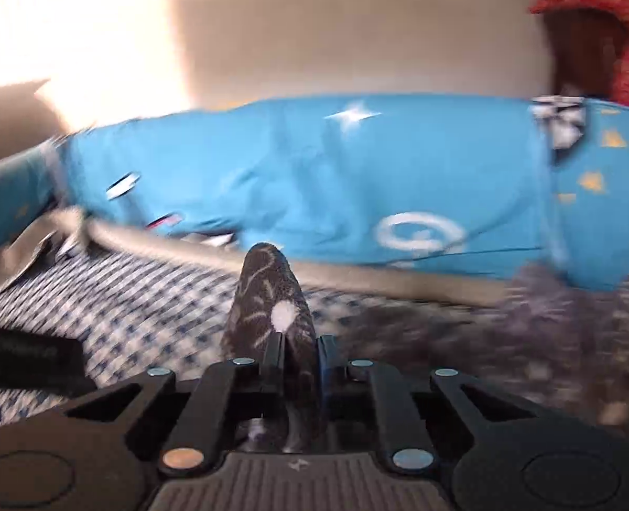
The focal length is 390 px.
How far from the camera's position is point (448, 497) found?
0.05m

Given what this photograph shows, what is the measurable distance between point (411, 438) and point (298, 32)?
944mm

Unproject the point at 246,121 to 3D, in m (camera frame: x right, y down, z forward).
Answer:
(-0.076, -0.150, 0.414)

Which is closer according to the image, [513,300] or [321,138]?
[513,300]

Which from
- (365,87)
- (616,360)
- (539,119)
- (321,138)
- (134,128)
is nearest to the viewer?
(616,360)

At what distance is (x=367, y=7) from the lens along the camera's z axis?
0.86 metres

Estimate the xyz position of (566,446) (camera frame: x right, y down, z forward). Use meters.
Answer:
(0.045, 0.034, 0.052)

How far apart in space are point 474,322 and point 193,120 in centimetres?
39.1

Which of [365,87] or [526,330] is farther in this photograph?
[365,87]

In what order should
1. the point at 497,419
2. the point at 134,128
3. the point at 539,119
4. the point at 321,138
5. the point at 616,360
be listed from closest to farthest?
1. the point at 497,419
2. the point at 616,360
3. the point at 539,119
4. the point at 321,138
5. the point at 134,128

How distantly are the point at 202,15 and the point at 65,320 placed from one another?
694 millimetres

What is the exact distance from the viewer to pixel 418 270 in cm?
35.5

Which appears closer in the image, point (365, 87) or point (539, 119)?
point (539, 119)

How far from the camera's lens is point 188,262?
16.86 inches

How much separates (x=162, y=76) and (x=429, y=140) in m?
0.64

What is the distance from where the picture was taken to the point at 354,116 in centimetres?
36.6

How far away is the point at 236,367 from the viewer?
9.1 cm

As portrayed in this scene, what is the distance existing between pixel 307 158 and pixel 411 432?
1.137 feet

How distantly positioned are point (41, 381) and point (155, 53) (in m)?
0.79

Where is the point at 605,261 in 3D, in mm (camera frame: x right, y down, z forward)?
(262, 6, 280)

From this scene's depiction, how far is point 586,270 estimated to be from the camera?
289mm

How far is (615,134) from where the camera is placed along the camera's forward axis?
10.27 inches

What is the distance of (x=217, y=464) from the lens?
5.6cm
